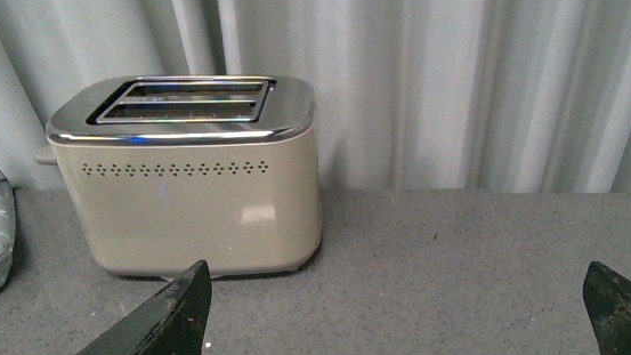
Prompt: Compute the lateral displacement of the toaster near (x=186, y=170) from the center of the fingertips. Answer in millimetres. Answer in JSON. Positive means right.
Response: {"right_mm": -159}

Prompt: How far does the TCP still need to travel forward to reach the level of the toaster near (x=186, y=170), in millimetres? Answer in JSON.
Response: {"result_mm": 282}

